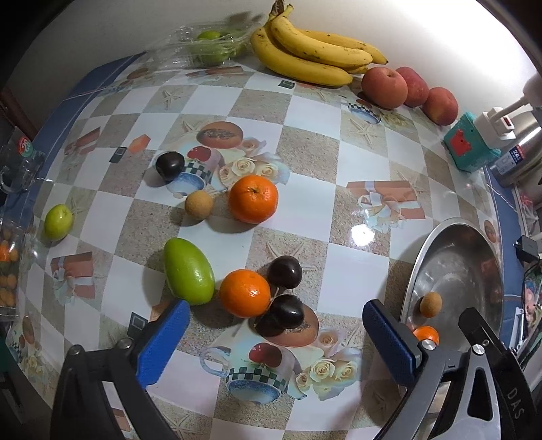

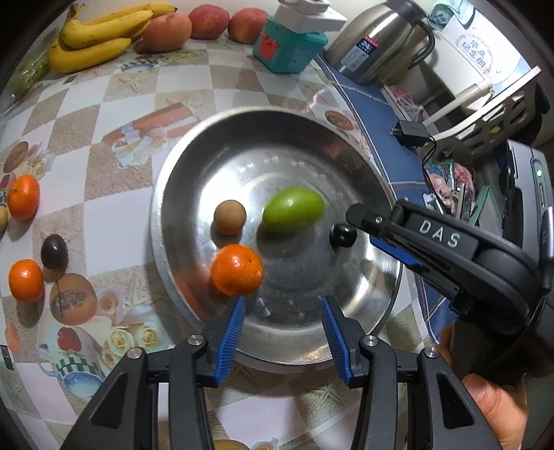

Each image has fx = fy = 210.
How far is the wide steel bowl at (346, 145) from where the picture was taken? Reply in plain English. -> From the lens, the wide steel bowl at (346, 145) is about 8.2 inches away.
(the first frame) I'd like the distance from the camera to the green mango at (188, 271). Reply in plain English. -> The range from the camera to the green mango at (188, 271) is 5.3 inches.
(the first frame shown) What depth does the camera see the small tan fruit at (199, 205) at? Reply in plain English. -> Relative to the camera, the small tan fruit at (199, 205) sits at a depth of 6.3 inches.
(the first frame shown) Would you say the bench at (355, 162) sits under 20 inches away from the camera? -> yes
